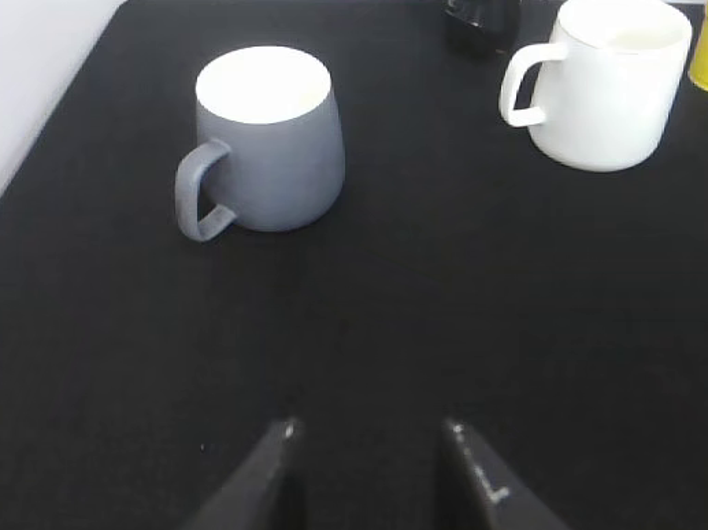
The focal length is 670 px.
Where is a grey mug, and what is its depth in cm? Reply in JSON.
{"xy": [264, 140], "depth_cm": 36.9}
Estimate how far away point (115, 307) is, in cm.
37.0
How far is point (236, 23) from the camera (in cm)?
59.0
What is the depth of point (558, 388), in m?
0.332
